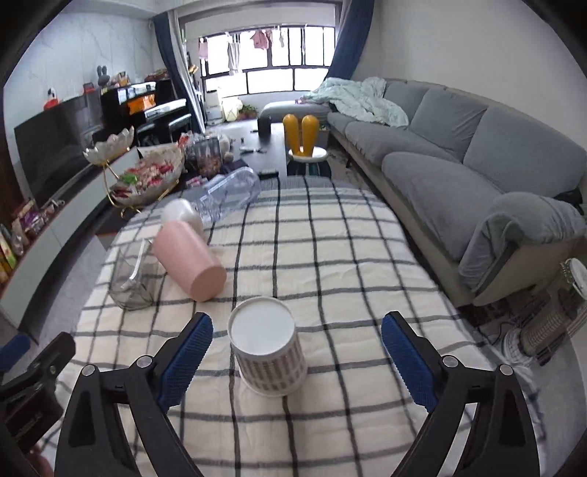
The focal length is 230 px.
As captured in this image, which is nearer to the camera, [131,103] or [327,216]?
[327,216]

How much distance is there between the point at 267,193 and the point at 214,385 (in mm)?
384

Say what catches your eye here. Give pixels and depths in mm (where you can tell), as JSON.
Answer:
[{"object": "grey sofa", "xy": [459, 161]}, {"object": "checked tablecloth", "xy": [349, 264], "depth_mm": 324}]

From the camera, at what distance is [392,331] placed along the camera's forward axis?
0.093 m

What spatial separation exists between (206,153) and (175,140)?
212.8 centimetres

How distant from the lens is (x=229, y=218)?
1.359ft

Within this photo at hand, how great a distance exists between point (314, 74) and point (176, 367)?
16.471ft

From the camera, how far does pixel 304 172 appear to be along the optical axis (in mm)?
1463

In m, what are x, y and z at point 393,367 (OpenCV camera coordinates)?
(0.107, 0.127, 0.209)

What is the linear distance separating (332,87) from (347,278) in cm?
267.5

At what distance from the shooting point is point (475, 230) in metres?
0.467

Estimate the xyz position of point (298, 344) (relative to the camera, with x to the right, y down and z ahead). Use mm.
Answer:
(2, 76, 175)

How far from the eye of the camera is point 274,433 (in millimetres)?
163

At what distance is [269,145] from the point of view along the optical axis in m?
1.061

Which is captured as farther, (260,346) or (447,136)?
(447,136)

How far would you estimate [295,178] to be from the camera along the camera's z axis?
1.712 ft

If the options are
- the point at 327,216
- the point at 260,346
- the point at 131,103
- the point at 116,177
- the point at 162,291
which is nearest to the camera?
the point at 260,346

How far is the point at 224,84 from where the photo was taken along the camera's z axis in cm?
344.4
